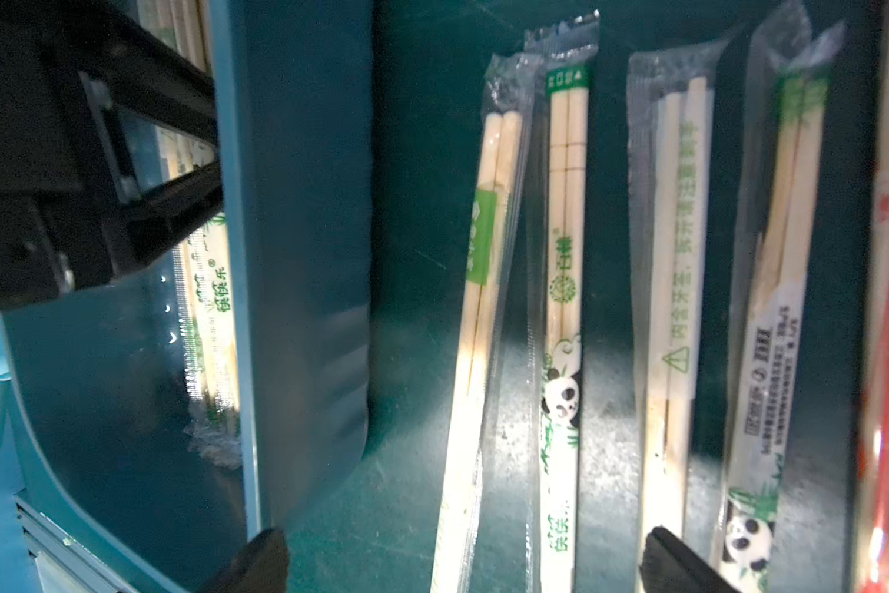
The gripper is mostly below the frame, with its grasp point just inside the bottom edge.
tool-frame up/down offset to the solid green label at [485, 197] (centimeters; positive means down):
-6.9
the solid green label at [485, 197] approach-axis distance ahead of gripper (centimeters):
6.8
